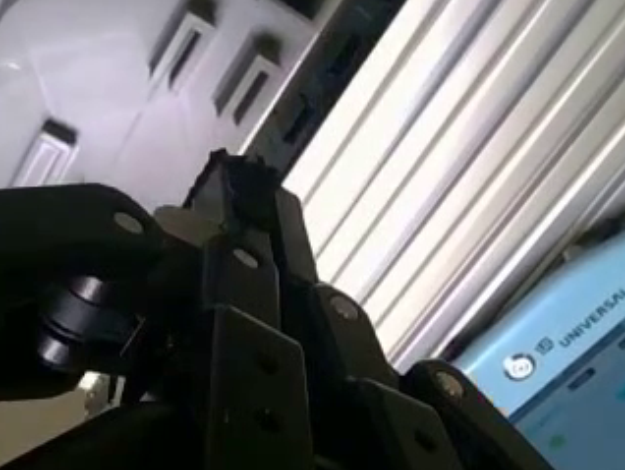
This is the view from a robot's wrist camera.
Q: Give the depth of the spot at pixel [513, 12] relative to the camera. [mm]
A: 382 mm
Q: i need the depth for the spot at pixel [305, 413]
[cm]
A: 8.8 cm
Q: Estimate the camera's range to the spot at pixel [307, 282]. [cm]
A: 13.2 cm
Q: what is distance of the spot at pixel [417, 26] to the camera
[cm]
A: 37.8 cm
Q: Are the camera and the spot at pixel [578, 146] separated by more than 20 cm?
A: Yes
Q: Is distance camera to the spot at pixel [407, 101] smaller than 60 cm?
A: Yes
